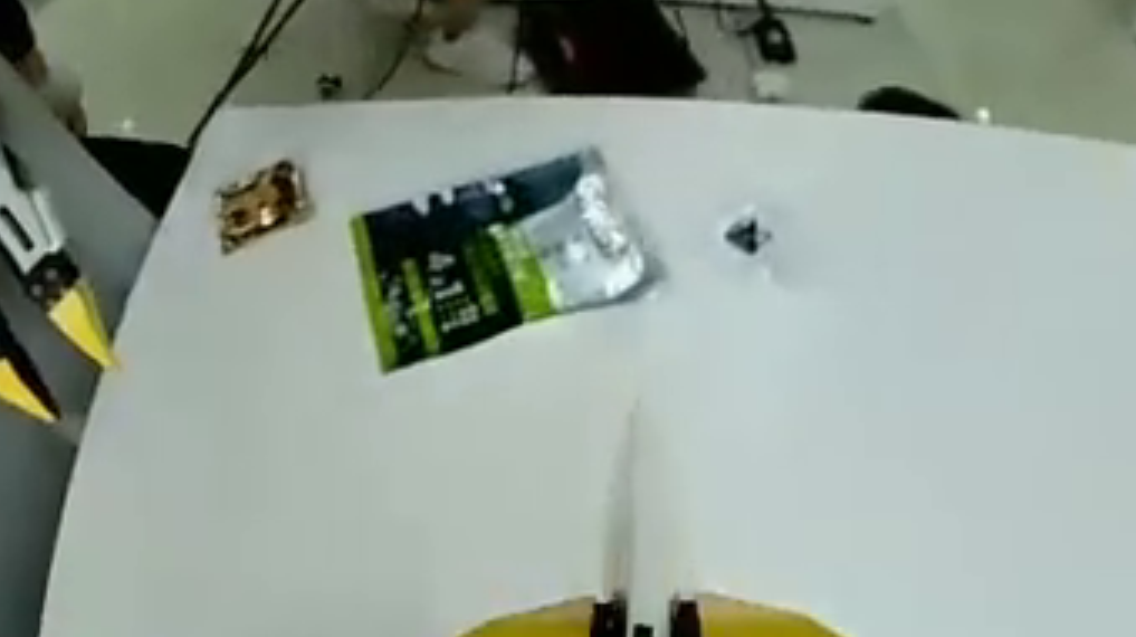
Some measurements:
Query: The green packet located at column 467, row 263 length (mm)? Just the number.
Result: 149
